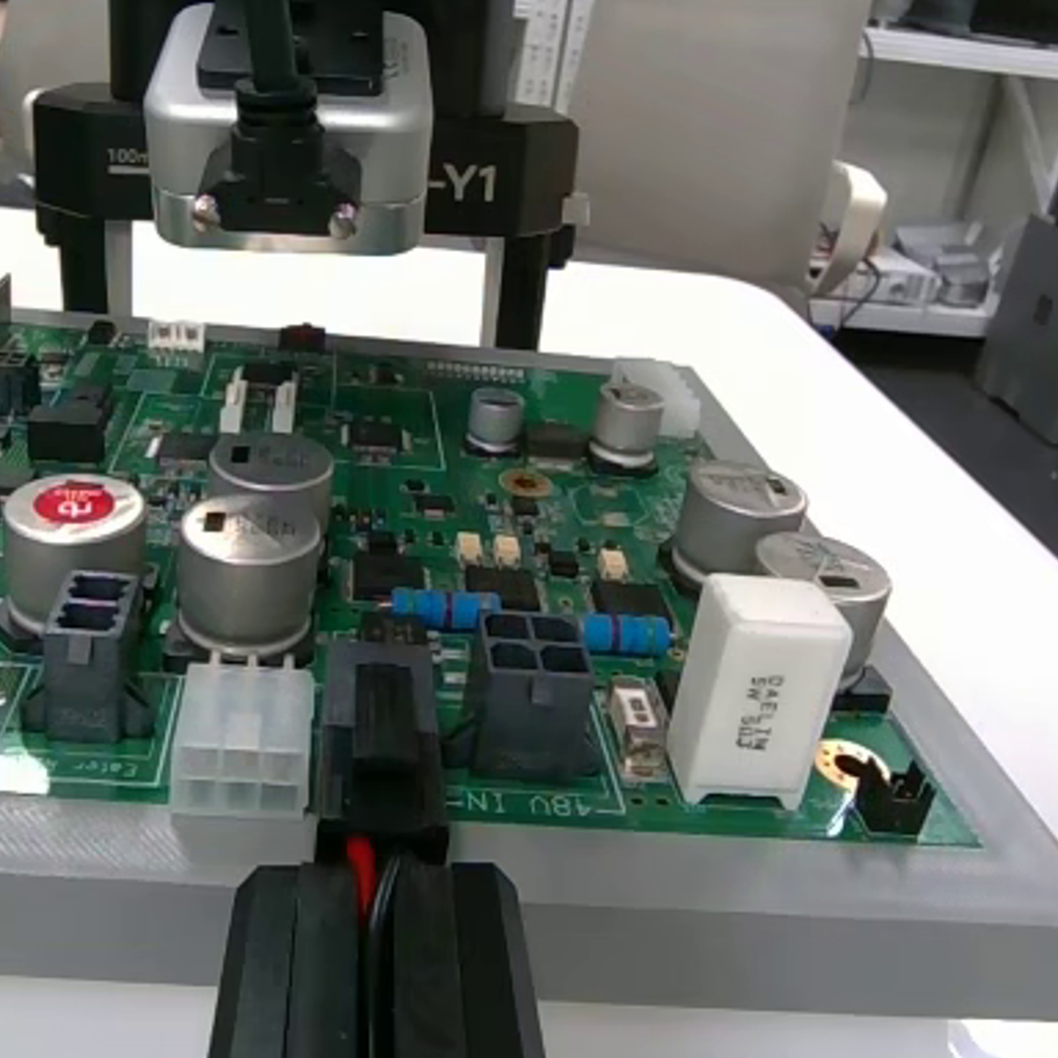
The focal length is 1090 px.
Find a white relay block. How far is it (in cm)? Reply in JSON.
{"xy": [748, 681], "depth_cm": 11.5}
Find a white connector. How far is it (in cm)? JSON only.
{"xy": [249, 739], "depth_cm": 11.3}
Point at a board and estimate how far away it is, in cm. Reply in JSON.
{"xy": [579, 483], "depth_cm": 18.9}
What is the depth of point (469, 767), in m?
0.123
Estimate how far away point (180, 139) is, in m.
0.153
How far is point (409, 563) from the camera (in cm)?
15.8
